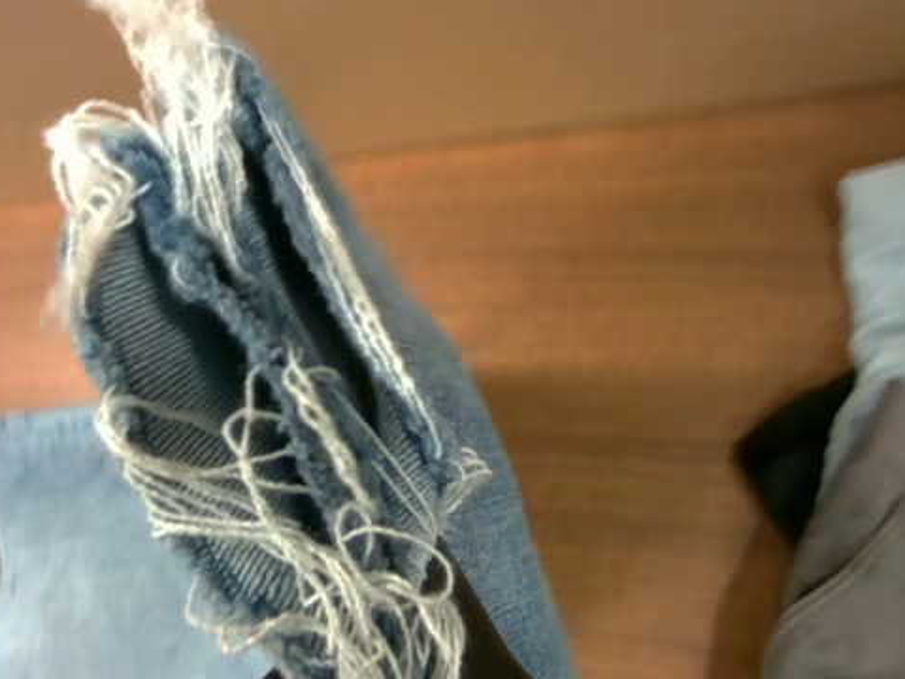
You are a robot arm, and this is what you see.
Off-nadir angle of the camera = 22 deg
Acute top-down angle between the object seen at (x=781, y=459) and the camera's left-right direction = 65 deg
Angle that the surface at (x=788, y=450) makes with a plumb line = 58 deg
